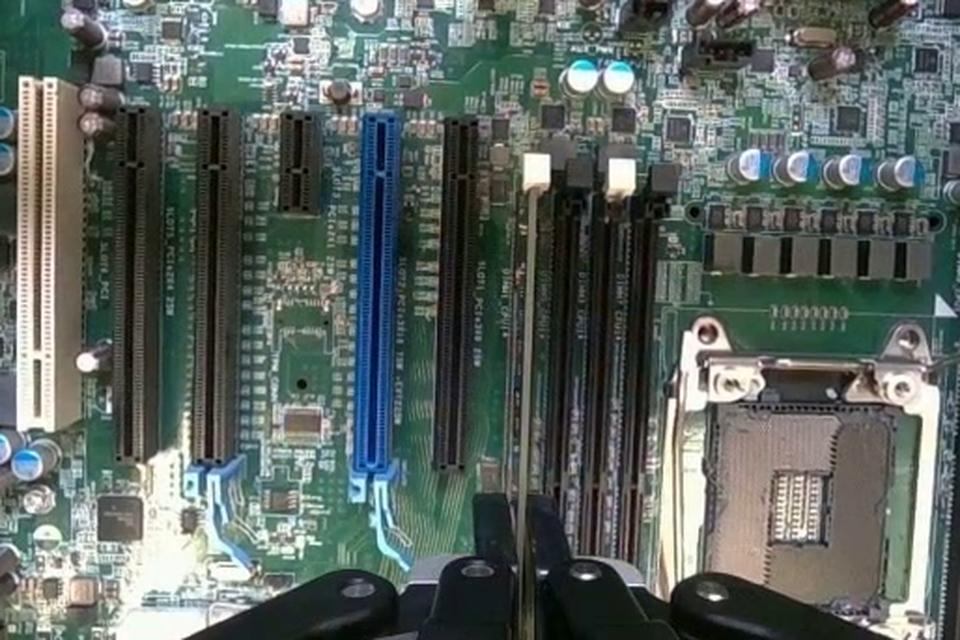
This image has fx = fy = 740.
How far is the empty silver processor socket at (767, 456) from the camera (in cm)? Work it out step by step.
Actual size ≈ 7.8 cm
Endpoints: (661, 444), (934, 475)
Size in pixels = √((934 − 661)² + (475 − 444)²) = 275 px
Depth = focal length × actual size / size in pixels = 740 × 7.8 / 275 = 21.0 cm
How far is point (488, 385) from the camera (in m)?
0.196
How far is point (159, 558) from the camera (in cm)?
19.6
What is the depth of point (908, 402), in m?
0.196
